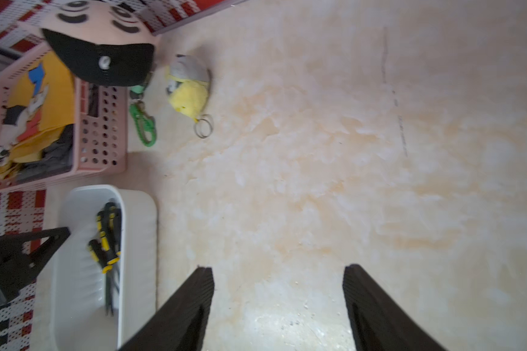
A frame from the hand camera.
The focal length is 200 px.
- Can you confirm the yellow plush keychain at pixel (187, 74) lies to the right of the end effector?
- no
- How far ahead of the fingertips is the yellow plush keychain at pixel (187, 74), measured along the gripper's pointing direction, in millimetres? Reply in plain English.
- The approach depth from the fingertips to the yellow plush keychain at pixel (187, 74) is about 248 mm.
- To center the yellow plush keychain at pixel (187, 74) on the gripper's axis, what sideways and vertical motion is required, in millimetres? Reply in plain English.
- Aligning the claw with the yellow plush keychain at pixel (187, 74) in the gripper frame takes 125 mm left and 69 mm up.
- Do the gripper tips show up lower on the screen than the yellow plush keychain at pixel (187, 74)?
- Yes.
